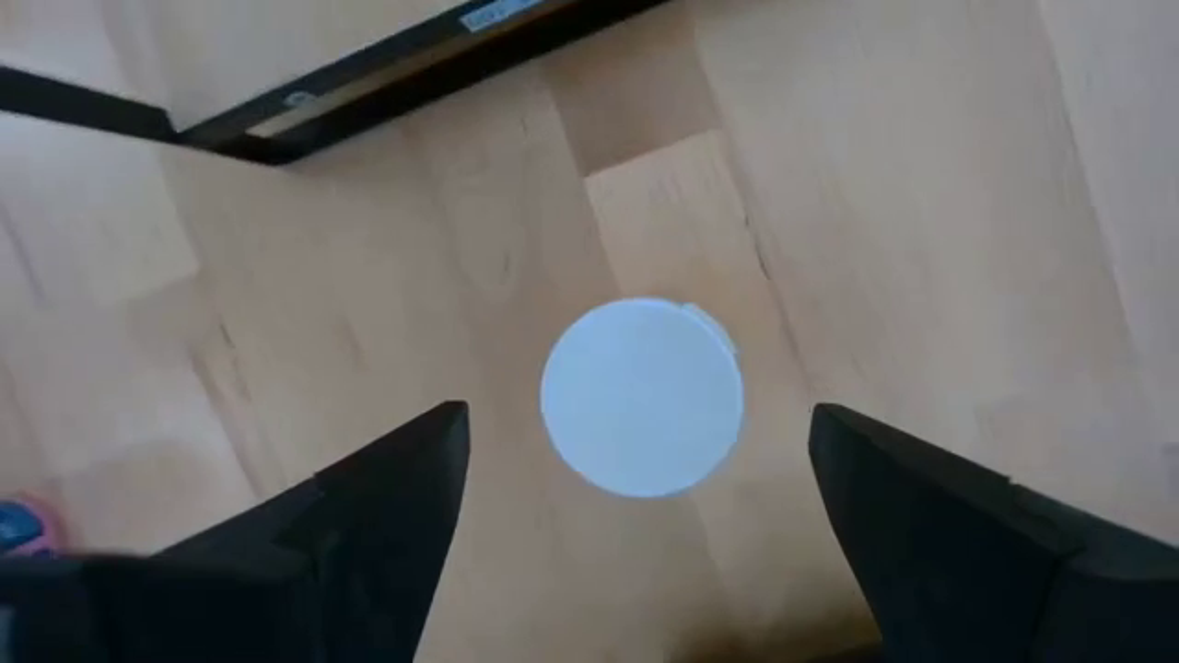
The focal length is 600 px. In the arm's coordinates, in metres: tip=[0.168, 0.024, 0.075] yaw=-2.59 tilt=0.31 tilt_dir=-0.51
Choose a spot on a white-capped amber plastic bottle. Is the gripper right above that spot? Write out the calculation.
White-capped amber plastic bottle: at (643, 398)
Where the gripper would land: (655, 403)
Gap right in the image ≈ -0.003 m
Gap up in the image ≈ 0.002 m
Image right, in the arm's axes = (cos(yaw), sin(yaw)) = (cos(-2.59), sin(-2.59)) = (-0.852, -0.524)
Image up, in the arm's axes = (-sin(yaw), cos(yaw)) = (0.524, -0.852)
Move = gap right · image right + gap up · image up = -0.003 · (-0.852, -0.524) + 0.002 · (0.524, -0.852) = (0.004, 0.000) m
New position = tip + move = (0.168, 0.024) + (0.004, 0.000) = (0.172, 0.024) m
Length of the move = √(0.004² + 0.000²) = 0.004 m
Lined up (within 0.02 m)? 0.004 < 0.02, so yes
